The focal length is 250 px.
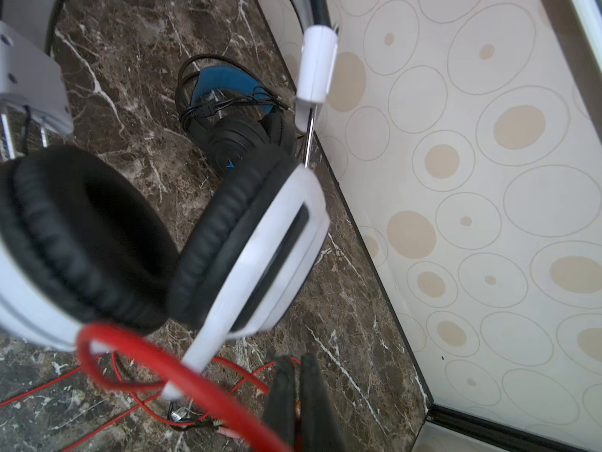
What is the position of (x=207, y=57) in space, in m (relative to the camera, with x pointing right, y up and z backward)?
(-0.159, 0.267, -0.422)

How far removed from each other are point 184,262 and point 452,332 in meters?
0.62

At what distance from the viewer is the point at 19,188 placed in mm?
89

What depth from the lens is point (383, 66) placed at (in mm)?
471

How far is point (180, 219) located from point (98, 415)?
0.23 meters

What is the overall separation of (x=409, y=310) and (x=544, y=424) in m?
0.29

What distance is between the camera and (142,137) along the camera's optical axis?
14.29 inches

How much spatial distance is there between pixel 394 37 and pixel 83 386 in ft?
2.10

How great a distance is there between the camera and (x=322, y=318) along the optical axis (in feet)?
1.57

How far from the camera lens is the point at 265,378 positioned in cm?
39.0

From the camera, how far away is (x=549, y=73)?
1.092 feet

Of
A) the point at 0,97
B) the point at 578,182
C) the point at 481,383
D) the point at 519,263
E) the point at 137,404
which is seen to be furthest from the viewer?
the point at 481,383

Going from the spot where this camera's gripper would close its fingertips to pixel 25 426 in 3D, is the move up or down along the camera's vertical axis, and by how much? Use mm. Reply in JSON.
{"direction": "down", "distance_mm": 132}

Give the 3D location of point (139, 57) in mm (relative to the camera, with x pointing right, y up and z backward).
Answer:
(-251, 245, -386)

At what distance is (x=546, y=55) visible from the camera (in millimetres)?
329

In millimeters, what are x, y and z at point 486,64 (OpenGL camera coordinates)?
(272, 223, -374)

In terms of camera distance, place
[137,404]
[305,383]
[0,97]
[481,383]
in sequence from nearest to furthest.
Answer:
[305,383] → [0,97] → [137,404] → [481,383]

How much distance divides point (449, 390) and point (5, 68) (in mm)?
820

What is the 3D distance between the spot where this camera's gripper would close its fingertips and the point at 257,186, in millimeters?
67

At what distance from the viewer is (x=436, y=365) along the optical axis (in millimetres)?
616

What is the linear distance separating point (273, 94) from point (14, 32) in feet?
1.26

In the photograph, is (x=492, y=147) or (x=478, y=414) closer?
(x=492, y=147)

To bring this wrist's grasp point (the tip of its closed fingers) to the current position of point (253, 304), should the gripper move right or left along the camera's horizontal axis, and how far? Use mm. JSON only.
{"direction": "left", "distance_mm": 18}

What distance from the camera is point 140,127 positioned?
14.34 inches

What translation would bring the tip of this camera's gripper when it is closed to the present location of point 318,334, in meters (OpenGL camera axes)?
(0.034, -0.137, -0.372)

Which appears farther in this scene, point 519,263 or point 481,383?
point 481,383

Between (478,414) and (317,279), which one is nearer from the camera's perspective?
(317,279)
